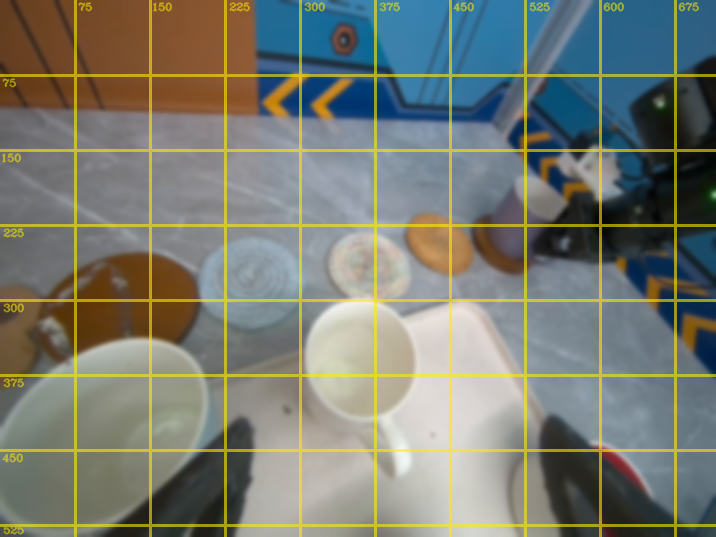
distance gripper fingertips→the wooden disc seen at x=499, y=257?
0.403 meters
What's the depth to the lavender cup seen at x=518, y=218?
0.417 meters
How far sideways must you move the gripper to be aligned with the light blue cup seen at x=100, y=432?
Left: 0.192 meters
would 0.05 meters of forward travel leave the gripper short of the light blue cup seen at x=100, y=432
Yes
